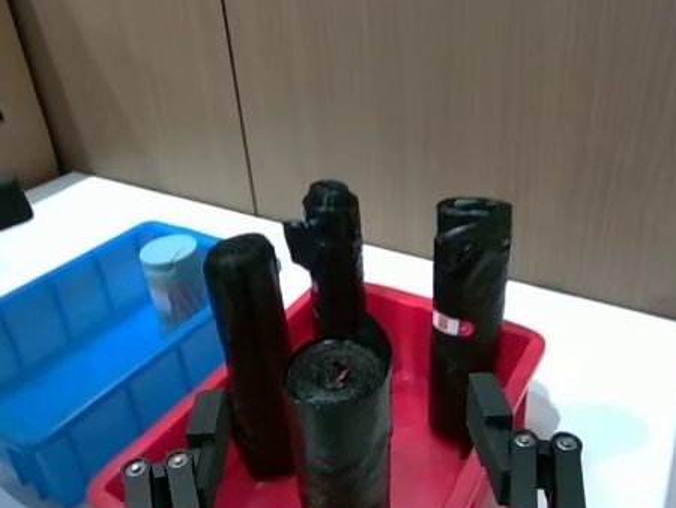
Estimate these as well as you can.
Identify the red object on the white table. It is a plastic bin.
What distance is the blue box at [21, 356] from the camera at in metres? 0.500
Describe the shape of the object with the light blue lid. It is a cylinder.
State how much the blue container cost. The photo doesn't show what the blue container cost, so I can't tell.
